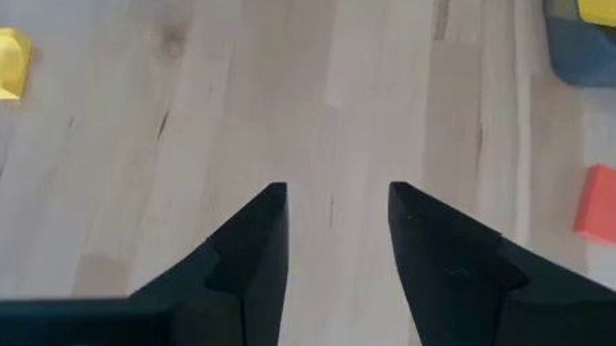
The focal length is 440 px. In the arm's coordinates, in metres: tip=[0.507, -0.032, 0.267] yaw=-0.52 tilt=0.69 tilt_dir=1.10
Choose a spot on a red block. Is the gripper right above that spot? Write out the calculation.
Red block: pixel (603, 203)
Where the gripper would land: (328, 257)
Offset right in the picture ≈ 0.229 m
Offset up in the picture ≈ 0.042 m
Picture right, in the arm's axes = (cos(yaw), sin(yaw)) = (cos(-0.52), sin(-0.52)) = (0.868, -0.497)
Picture up, in the arm's axes = (-sin(yaw), cos(yaw)) = (0.497, 0.868)
Move = offset right × picture right + offset up × picture up = 0.229 × (0.868, -0.497) + 0.042 × (0.497, 0.868) = (0.220, -0.077) m
New position = tip + move = (0.507, -0.032) + (0.220, -0.077) = (0.727, -0.109) m
Distance to move = √(0.220² + (-0.077)²) = 0.233 m
Lined up (within 0.02 m)? 0.233 ≥ 0.02, so no
